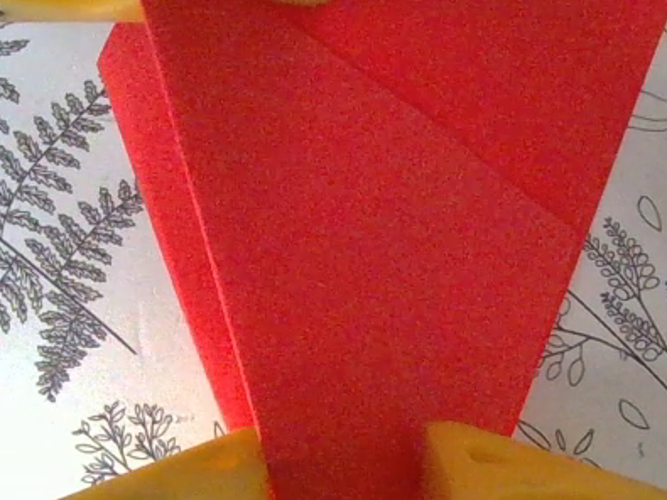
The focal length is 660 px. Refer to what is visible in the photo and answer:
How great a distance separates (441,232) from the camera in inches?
3.65

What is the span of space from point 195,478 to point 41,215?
0.07 meters

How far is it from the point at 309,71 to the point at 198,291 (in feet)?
0.17

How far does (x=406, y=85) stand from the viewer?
0.283 ft

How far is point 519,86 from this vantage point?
9.7 centimetres

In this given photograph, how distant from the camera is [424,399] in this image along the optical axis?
94 mm

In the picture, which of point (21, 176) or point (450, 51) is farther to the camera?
point (21, 176)

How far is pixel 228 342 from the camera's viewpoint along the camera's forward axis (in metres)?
0.12

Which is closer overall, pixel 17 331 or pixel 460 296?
pixel 460 296

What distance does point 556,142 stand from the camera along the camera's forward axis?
4.04 inches

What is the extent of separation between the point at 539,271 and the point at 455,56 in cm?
3.6

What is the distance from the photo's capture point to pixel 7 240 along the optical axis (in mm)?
120

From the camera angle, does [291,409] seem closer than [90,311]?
Yes

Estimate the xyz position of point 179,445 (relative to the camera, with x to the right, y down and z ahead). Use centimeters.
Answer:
(-2.6, 3.3, 11.6)

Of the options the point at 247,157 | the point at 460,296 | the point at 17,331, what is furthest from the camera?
the point at 17,331

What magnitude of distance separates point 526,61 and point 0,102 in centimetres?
9.5

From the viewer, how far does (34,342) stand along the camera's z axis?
0.12 metres

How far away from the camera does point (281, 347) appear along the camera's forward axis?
0.08 metres

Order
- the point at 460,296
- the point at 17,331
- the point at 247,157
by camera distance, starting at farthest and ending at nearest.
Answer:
1. the point at 17,331
2. the point at 460,296
3. the point at 247,157

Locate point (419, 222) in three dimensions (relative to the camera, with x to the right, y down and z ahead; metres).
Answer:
(0.012, -0.004, 0.091)

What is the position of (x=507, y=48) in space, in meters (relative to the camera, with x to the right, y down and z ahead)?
(0.026, -0.030, 0.095)

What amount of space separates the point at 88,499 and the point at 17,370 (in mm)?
54
